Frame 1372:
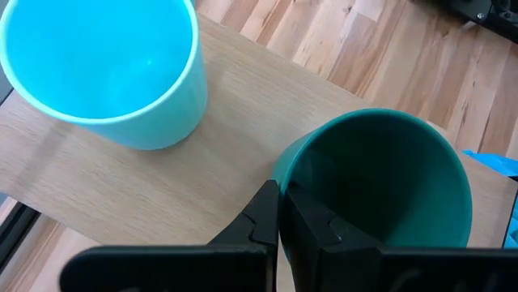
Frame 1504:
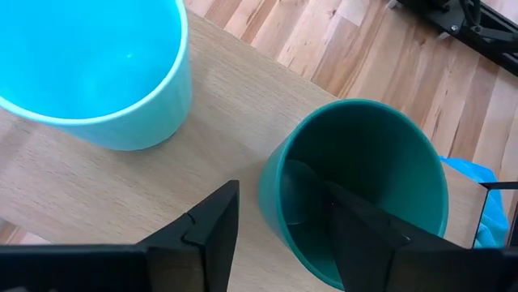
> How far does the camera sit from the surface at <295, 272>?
about 20.1cm
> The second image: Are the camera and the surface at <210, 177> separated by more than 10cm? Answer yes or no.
yes
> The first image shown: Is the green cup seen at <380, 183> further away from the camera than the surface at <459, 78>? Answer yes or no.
no
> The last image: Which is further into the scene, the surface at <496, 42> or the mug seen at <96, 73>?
the surface at <496, 42>
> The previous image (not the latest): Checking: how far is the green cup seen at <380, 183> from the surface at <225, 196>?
about 11.3cm
